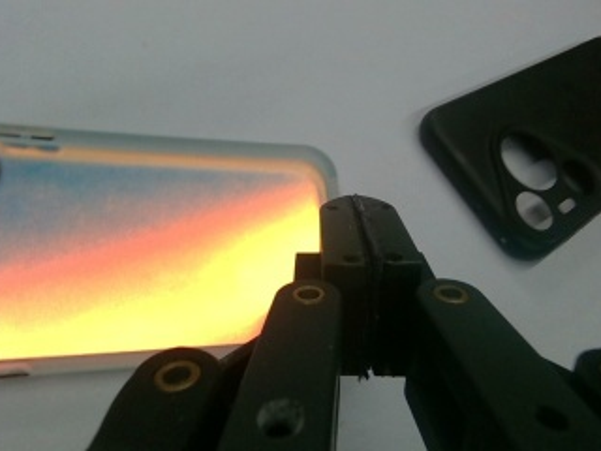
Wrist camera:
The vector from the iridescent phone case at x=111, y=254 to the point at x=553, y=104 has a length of 208 mm.
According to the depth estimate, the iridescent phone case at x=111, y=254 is 131 mm from the camera.
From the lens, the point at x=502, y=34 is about 226 mm away.
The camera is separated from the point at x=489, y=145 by 174 mm.
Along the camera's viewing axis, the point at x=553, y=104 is 197 mm out.
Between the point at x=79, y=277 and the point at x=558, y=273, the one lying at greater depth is the point at x=558, y=273.
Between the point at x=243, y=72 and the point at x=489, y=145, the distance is 110 mm.
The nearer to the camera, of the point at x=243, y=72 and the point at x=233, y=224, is the point at x=233, y=224.
